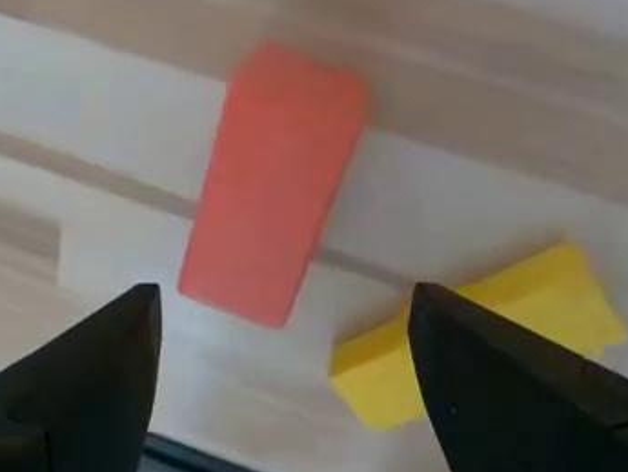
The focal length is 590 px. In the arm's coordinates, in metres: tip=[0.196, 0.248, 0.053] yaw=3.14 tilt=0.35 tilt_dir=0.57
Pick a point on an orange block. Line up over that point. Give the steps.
Orange block: pixel (272, 186)
Going straight down, the gripper lands at: (320, 220)
Gap right in the image ≈ -0.012 m
Gap up in the image ≈ 0.008 m
Image right, in the arm's axes = (cos(yaw), sin(yaw)) = (cos(3.14), sin(3.14)) = (-1.000, 0.002)
Image up, in the arm's axes = (-sin(yaw), cos(yaw)) = (-0.002, -1.000)
Move = gap right * image right + gap up * image up = -0.012 * (-1.000, 0.002) + 0.008 * (-0.002, -1.000) = (0.012, -0.008) m
Goal = tip + move = (0.196, 0.248) + (0.012, -0.008) = (0.208, 0.240) m
Distance to move = sqrt(0.012^2 + (-0.008)^2) = 0.014 m
Lined up already (within 0.02 m)? 0.014 < 0.02, so yes
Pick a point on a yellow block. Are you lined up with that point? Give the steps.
Yellow block: pixel (539, 299)
Going straight down, the gripper lands at: (320, 220)
Gap right in the image ≈ 0.057 m
Gap up in the image ≈ -0.027 m
Image right, in the arm's axes = (cos(yaw), sin(yaw)) = (cos(3.14), sin(3.14)) = (-1.000, 0.002)
Image up, in the arm's axes = (-sin(yaw), cos(yaw)) = (-0.002, -1.000)
Move = gap right * image right + gap up * image up = 0.057 * (-1.000, 0.002) + (-0.027) * (-0.002, -1.000) = (-0.057, 0.027) m
Goal = tip + move = (0.196, 0.248) + (-0.057, 0.027) = (0.139, 0.275) m
Distance to move = sqrt((-0.057)^2 + 0.027^2) = 0.063 m
Lined up (within 0.02 m)? 0.063 >= 0.02, so no
